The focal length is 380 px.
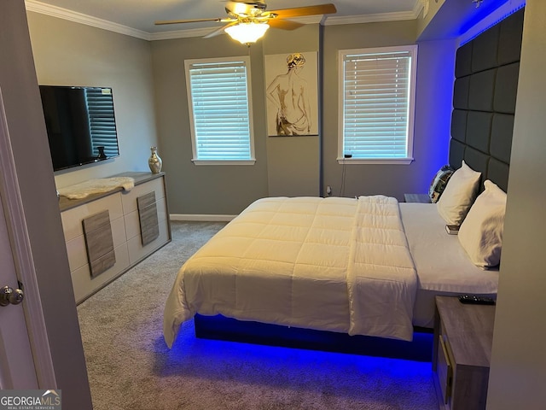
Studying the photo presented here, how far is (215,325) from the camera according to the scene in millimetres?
2600

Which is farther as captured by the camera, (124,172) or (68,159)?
(124,172)

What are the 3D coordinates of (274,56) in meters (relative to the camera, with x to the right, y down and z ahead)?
(0.02, -1.77, 4.59)

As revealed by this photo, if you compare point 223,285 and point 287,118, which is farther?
point 287,118

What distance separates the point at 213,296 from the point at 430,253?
55.7 inches

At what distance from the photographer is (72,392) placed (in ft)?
5.04

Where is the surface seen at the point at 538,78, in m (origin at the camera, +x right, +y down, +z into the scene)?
(0.60, -0.29, 0.87)

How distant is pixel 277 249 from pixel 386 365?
0.97m

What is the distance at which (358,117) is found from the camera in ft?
15.6

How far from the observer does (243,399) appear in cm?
214

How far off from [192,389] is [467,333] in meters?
1.51

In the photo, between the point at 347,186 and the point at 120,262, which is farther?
the point at 347,186

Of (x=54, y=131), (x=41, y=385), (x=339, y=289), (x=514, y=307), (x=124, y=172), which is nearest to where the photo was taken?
(x=514, y=307)

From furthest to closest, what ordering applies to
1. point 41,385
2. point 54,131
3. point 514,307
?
1. point 54,131
2. point 41,385
3. point 514,307

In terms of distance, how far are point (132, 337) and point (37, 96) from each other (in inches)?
76.7

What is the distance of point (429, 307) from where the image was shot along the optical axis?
216 centimetres

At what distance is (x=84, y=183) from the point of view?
3.88m

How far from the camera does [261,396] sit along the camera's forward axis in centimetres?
215

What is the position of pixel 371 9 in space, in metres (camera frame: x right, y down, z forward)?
(1.06, -2.10, 4.15)

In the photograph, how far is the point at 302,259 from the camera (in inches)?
94.6

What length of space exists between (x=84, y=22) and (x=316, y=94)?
2.59 meters

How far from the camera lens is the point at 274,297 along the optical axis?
2.31m

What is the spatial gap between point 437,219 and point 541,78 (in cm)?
248
